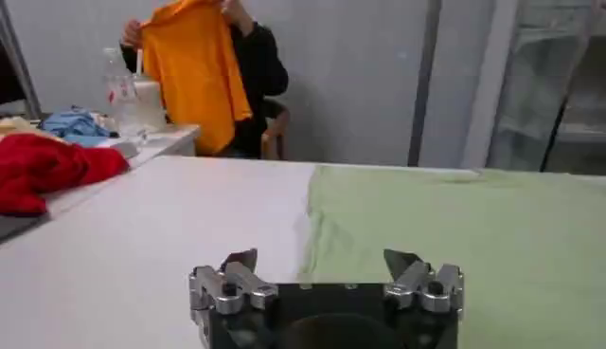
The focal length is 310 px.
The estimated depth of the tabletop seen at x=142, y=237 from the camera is 0.418 m.
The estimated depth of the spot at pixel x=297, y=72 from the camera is 1.833 m.
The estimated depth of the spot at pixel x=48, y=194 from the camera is 0.529 m.
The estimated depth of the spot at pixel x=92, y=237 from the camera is 0.417 m.
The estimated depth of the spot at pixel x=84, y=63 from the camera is 1.972 m.
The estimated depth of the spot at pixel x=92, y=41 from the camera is 1.912 m.
